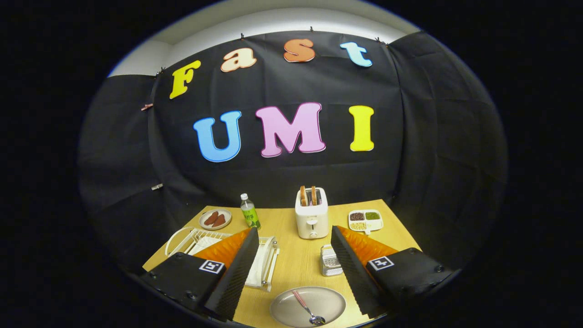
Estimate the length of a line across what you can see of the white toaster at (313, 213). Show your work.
True size ~ 11.6 cm
Edges: (295, 215), (327, 212)
Apparent size = sqrt((327 - 295)**2 + (215 - 212)**2) = 32 px
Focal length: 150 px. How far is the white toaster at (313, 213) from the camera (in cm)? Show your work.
Depth = focal length * true size / apparent size = 150 * 11.6 / 32 = 54.4 cm
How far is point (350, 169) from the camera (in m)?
0.832
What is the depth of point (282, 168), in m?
0.831
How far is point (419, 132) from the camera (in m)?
0.613
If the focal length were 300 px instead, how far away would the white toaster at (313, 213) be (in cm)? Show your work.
Depth = focal length * true size / apparent size = 300 * 11.6 / 32 = 108.8 cm
